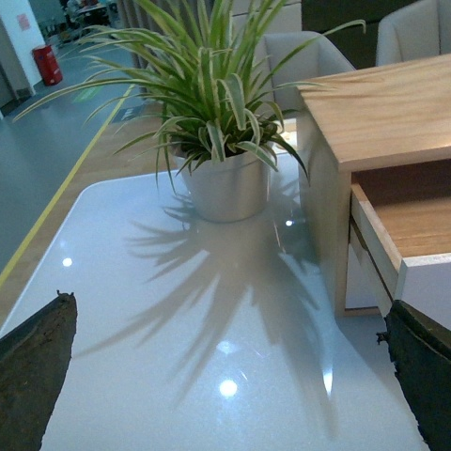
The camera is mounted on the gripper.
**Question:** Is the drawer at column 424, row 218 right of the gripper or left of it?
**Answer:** right

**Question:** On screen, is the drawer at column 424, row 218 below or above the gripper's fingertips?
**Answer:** above

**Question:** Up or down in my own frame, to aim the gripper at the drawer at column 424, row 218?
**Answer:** down

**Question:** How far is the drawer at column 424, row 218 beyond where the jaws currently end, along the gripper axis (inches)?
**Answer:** 9.4 inches

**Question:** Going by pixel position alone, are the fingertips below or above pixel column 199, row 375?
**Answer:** above

